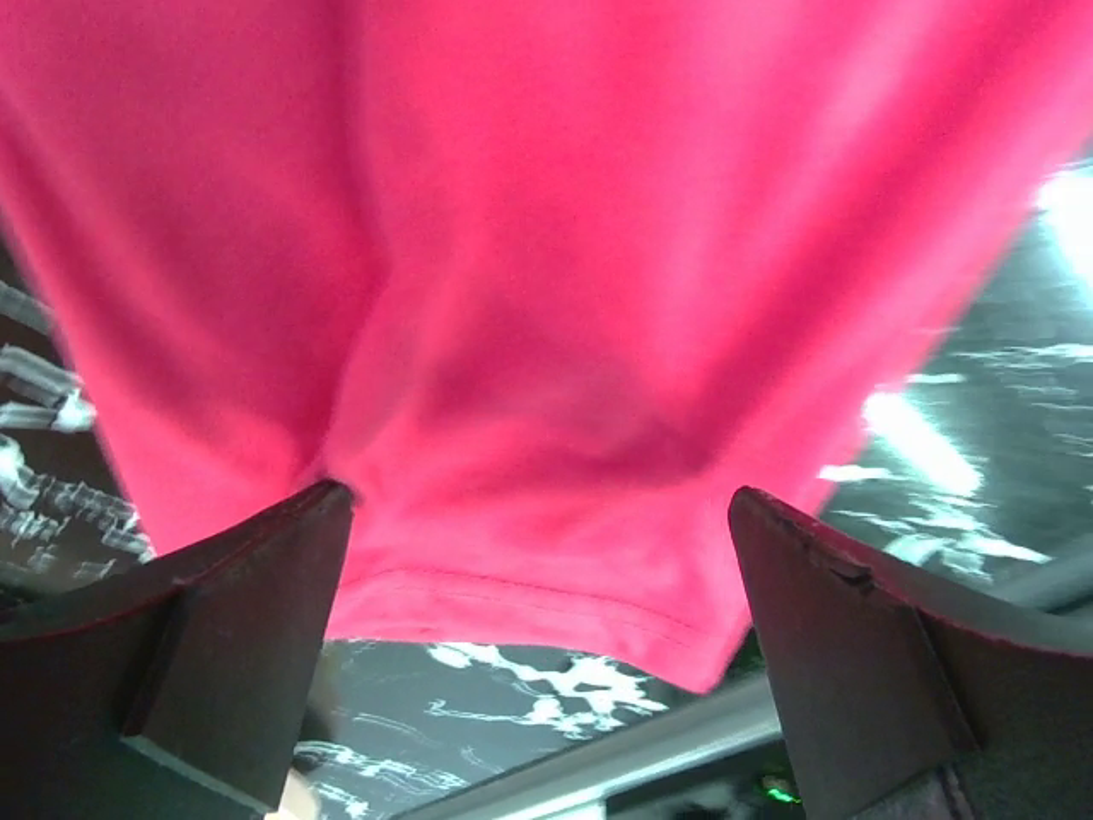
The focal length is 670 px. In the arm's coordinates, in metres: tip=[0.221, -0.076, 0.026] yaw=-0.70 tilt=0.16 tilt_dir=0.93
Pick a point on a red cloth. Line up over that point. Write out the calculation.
Red cloth: at (543, 272)
Going straight down, the gripper lands at: (540, 488)
Offset right in the image ≈ 0.000 m
Offset up in the image ≈ 0.053 m
Image right, in the arm's axes = (cos(yaw), sin(yaw)) = (cos(-0.70), sin(-0.70)) = (0.765, -0.644)
Image up, in the arm's axes = (-sin(yaw), cos(yaw)) = (0.644, 0.765)
Move = offset right * image right + offset up * image up = 0.000 * (0.765, -0.644) + 0.053 * (0.644, 0.765) = (0.034, 0.041) m
New position = tip + move = (0.221, -0.076) + (0.034, 0.041) = (0.255, -0.035) m
Distance to move = sqrt(0.034^2 + 0.041^2) = 0.053 m
Already lined up (within 0.02 m)? 0.053 >= 0.02, so no
